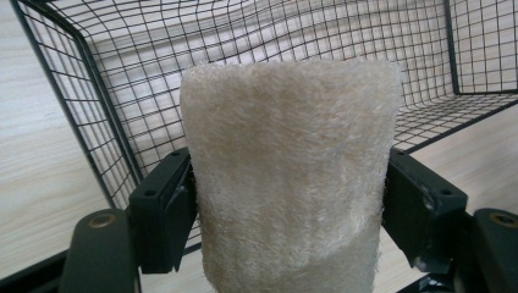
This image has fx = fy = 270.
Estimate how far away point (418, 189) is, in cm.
7.0
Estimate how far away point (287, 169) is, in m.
0.066
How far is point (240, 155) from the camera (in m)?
0.068
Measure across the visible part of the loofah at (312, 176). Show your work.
Physical span ≈ 5.4 cm
Opposite edges: (196, 176), (384, 176)
Span in pixels = 384 − 196 = 188 px
